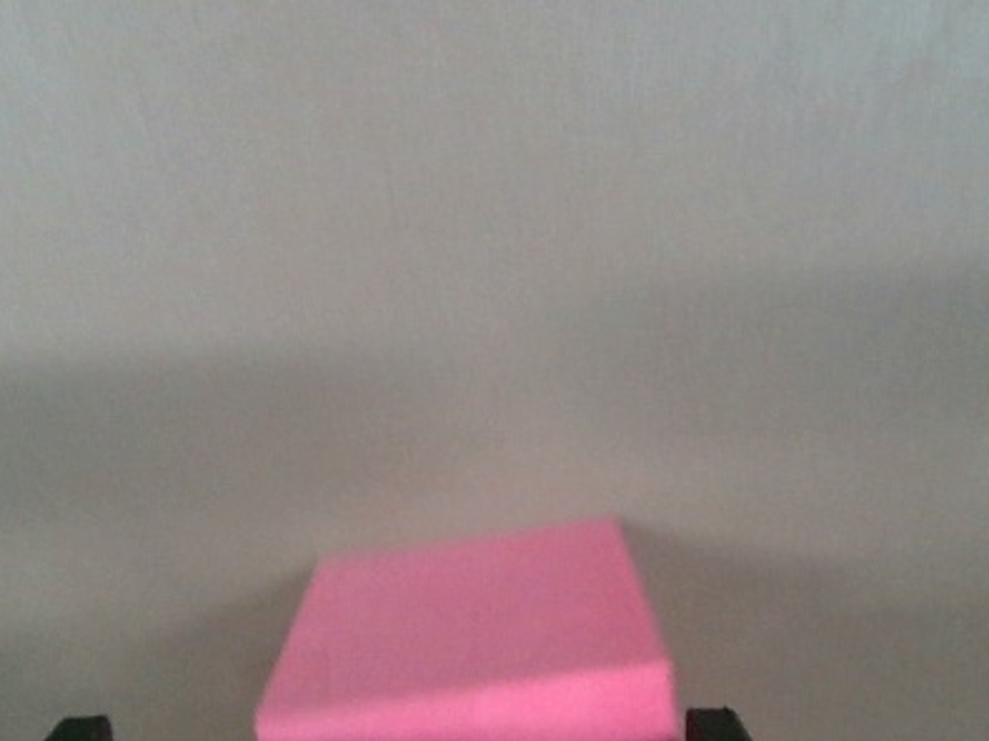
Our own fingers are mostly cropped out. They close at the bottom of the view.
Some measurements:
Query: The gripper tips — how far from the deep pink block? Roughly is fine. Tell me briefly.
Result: approx 3 cm
